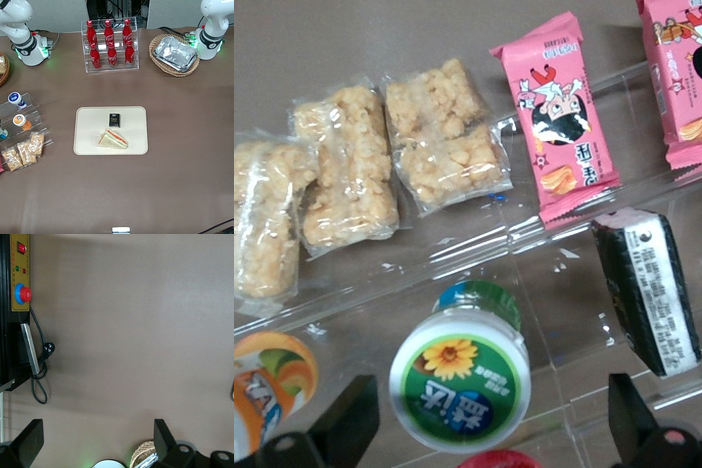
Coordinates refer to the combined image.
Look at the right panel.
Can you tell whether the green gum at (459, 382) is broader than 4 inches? nope
